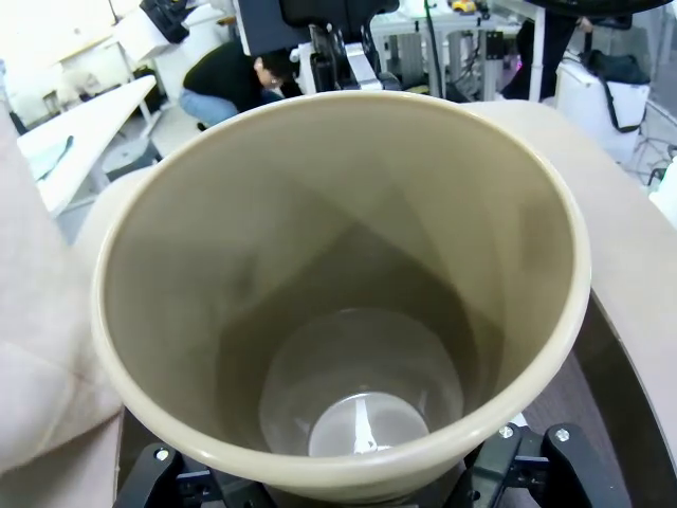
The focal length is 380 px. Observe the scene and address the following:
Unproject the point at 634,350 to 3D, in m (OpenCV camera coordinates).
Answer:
(0.194, 0.059, 0.194)

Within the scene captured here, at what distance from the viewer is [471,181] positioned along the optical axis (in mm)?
105

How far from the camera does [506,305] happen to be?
0.101 metres

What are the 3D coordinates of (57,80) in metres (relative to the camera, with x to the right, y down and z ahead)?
(-2.831, -1.808, 2.826)

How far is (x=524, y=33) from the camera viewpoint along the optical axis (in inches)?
64.06

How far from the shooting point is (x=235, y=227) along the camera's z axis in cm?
12.0

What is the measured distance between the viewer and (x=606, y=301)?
224mm

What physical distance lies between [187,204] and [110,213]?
368 mm

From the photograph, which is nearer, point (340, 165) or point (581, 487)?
point (581, 487)

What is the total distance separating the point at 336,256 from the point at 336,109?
0.175 ft

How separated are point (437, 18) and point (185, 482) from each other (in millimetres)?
1763

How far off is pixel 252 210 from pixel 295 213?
1.5 cm

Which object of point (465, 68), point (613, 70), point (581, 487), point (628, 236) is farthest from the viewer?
point (465, 68)

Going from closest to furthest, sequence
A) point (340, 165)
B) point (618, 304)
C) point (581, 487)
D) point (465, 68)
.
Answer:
1. point (581, 487)
2. point (340, 165)
3. point (618, 304)
4. point (465, 68)

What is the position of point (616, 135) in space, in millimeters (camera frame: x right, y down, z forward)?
(1384, -619, 1489)

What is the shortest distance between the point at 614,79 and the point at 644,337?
1.750 m

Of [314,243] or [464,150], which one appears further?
[314,243]

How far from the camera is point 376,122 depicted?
114 mm

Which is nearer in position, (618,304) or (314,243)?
(314,243)

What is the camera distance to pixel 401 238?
0.438 feet

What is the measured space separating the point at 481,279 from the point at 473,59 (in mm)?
2199

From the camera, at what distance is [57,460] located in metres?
0.194

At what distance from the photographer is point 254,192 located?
0.120m
